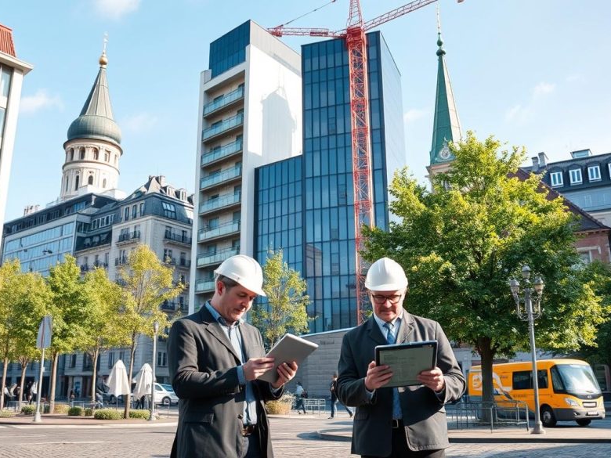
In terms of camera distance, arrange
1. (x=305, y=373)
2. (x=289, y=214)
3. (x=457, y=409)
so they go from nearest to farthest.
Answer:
(x=457, y=409) → (x=305, y=373) → (x=289, y=214)

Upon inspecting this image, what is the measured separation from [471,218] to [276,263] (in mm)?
23099

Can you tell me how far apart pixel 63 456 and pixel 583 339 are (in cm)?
1730

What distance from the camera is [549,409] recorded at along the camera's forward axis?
19846 mm

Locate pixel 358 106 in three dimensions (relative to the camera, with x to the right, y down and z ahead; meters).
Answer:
(5.60, -13.06, 61.56)

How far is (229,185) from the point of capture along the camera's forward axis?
213ft

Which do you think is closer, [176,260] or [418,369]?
[418,369]

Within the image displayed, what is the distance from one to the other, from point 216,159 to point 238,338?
2461 inches

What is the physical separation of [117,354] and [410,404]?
65951 mm

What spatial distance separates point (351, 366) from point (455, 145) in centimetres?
2107

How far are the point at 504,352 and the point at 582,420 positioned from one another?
355cm

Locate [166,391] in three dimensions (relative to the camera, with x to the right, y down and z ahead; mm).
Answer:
(-9549, 11130, 39611)

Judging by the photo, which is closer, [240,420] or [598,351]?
[240,420]

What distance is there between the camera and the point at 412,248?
68.6 ft

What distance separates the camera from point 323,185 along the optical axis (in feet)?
198

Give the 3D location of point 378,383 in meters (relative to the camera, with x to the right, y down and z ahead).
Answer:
(0.45, 0.94, 3.55)

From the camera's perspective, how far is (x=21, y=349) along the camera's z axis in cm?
2969

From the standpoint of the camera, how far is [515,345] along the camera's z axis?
2049 cm

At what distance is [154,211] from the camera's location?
6805cm

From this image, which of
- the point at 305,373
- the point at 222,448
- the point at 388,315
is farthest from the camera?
the point at 305,373

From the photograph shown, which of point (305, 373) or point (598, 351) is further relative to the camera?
point (305, 373)

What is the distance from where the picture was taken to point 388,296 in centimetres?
406

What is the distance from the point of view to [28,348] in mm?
29152
